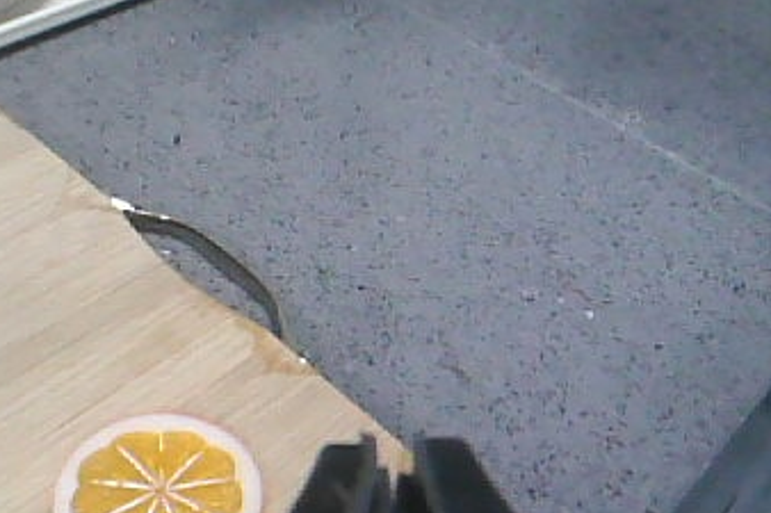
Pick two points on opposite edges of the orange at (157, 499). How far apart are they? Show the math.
True size ≈ 5.7 cm
Endpoints: (55, 499), (261, 499)
Size in the image = 261 - 55 = 206 px
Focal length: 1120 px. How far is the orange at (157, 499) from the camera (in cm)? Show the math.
Depth = focal length * true size / size in the image = 1120 * 5.7 / 206 = 31.0 cm
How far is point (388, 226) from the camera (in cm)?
44.1
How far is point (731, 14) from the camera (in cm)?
58.8
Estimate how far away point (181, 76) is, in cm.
49.5
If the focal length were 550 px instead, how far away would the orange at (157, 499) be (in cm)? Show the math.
Depth = focal length * true size / size in the image = 550 * 5.7 / 206 = 15.2 cm
